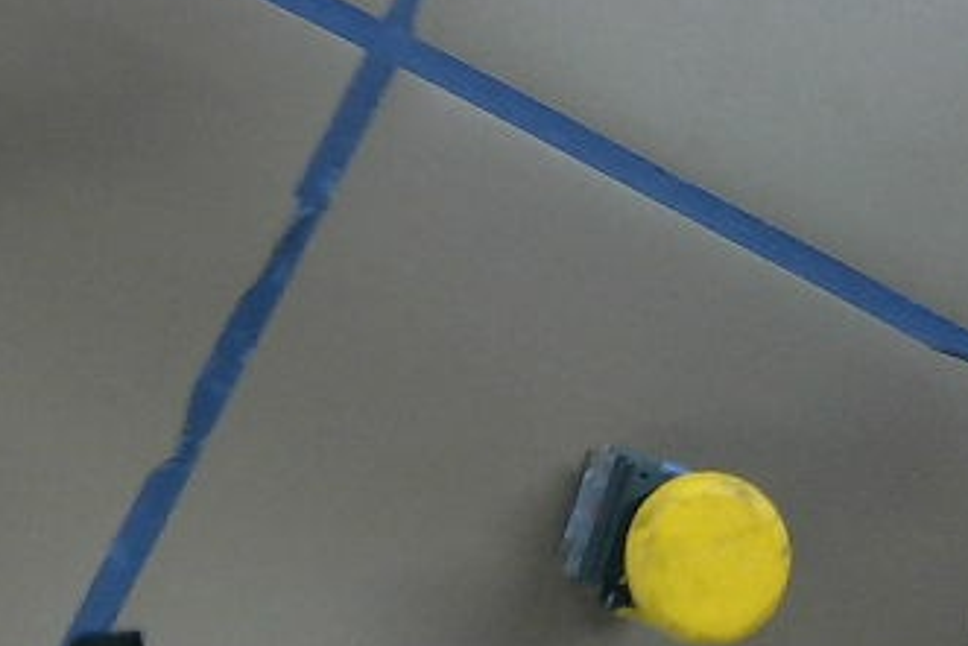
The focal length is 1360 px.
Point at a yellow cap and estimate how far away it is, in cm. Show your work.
Pixel: (709, 542)
Edges: (709, 472), (709, 644)
Apparent size = 644 − 472 = 172 px
True size ≈ 3.7 cm
Distance from the camera = focal length × true size ÷ apparent size = 1360 × 3.7 ÷ 172 = 29.3 cm
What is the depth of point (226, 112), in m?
0.37
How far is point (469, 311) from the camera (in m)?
0.38
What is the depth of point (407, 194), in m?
0.38
